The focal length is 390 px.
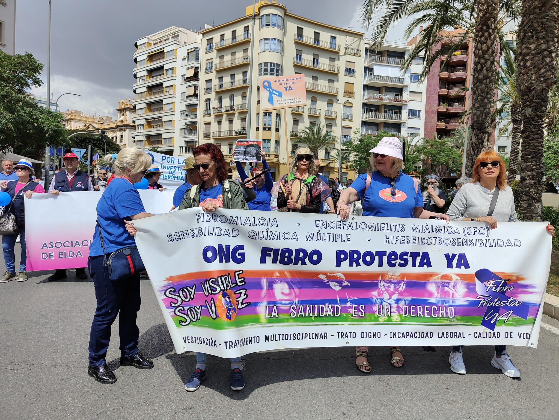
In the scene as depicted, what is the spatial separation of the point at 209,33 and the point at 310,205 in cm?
5927

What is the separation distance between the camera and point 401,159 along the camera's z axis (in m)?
3.60

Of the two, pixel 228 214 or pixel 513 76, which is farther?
pixel 513 76

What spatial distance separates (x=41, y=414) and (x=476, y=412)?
10.0 ft

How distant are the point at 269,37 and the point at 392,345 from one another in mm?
51864

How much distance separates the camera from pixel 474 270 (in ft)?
11.5

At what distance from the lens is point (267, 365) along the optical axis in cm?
352

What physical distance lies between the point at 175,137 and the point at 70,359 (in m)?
62.6

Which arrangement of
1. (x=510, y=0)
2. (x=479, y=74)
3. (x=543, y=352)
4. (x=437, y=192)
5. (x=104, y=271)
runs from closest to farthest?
(x=104, y=271), (x=543, y=352), (x=437, y=192), (x=479, y=74), (x=510, y=0)

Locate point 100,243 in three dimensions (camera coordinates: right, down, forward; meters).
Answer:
(-1.42, 0.27, 3.12)

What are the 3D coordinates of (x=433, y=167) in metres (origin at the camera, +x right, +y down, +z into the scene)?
(20.48, -5.67, 52.34)

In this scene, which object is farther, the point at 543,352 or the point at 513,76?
the point at 513,76

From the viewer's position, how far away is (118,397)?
9.62ft

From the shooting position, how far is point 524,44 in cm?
766

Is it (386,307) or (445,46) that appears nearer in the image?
(386,307)

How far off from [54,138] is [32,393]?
21808mm

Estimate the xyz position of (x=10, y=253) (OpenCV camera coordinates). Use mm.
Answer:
(-4333, 706, 6355)

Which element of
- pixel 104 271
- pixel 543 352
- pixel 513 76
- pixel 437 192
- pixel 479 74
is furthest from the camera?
pixel 513 76

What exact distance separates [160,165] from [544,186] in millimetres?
19057

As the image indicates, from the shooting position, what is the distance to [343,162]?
181 feet

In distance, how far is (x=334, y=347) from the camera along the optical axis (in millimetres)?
3727

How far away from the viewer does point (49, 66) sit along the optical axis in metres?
23.8

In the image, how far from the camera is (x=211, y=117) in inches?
2249
